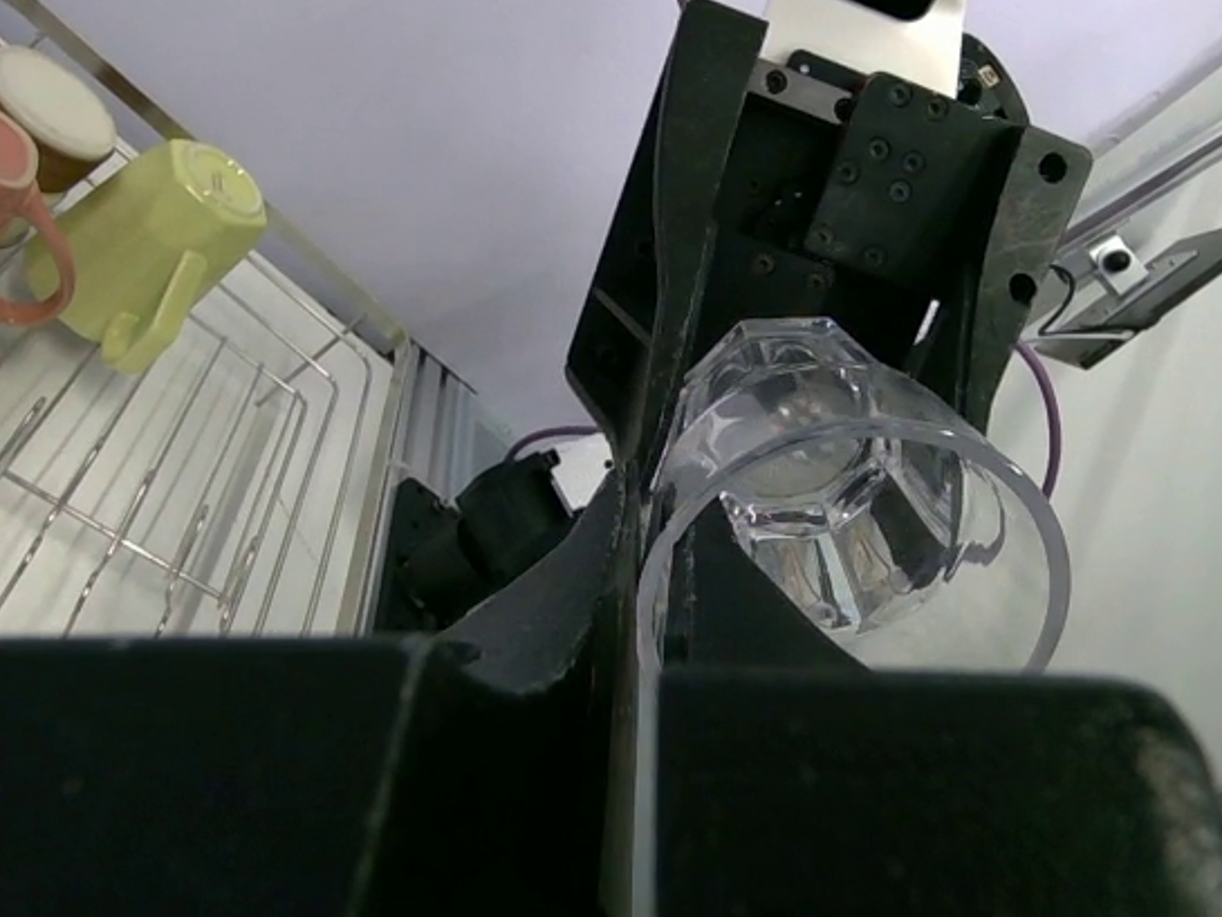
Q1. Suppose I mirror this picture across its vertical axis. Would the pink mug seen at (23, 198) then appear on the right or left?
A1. Right.

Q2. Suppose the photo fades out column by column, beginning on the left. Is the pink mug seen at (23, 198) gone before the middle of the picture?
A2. Yes.

